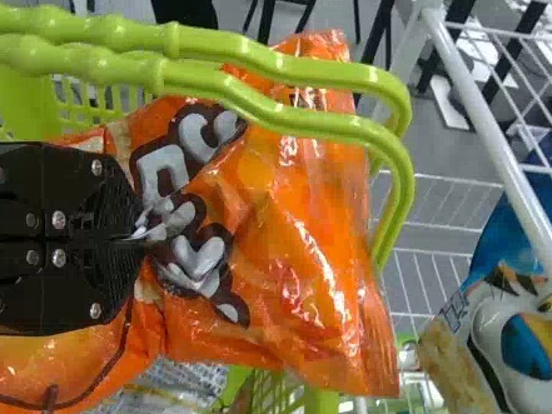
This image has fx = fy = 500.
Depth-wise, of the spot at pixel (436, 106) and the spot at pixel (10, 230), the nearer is the spot at pixel (10, 230).
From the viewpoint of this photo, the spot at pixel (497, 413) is 1.2 feet away.
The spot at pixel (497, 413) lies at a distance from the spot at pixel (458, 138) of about 6.0 feet.
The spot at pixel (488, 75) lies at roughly 7.9 feet from the camera.
